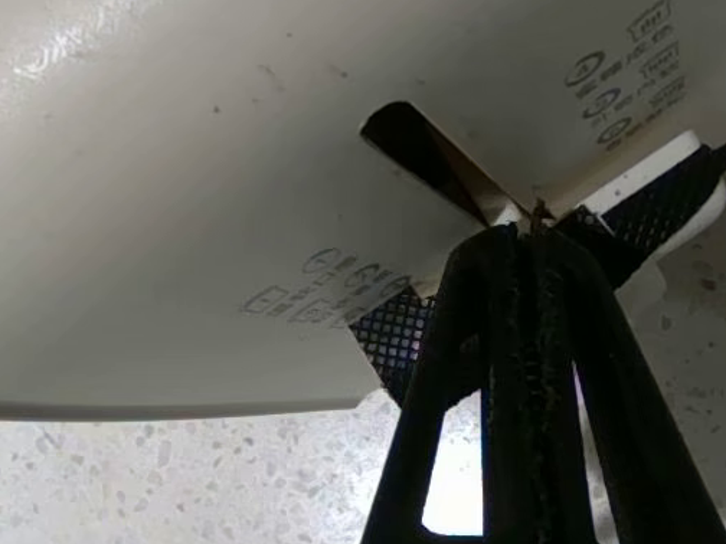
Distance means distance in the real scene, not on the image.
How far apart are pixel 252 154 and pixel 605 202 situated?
2.46 inches

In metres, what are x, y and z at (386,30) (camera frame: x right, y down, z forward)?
(0.002, -0.019, 0.076)

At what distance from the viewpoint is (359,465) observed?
0.22 m

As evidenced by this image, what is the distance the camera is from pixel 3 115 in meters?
0.08

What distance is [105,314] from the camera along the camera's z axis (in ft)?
0.30

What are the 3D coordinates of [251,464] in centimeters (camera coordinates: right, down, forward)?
(-2.7, 4.7, 22.7)

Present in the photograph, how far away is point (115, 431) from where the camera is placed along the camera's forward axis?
0.24 meters

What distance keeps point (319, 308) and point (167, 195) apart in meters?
0.04

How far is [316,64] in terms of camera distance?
0.250 feet

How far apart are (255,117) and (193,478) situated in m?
0.17

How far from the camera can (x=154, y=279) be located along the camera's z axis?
0.09m

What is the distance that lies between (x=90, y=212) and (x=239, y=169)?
1.4cm

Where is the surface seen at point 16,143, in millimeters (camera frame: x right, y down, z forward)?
(-29, -11, 81)

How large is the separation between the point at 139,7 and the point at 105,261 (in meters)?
0.02

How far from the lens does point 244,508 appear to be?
0.23 m

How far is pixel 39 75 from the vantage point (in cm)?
8.0

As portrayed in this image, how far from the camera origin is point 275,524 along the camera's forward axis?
0.23 m

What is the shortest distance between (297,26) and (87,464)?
0.19 m
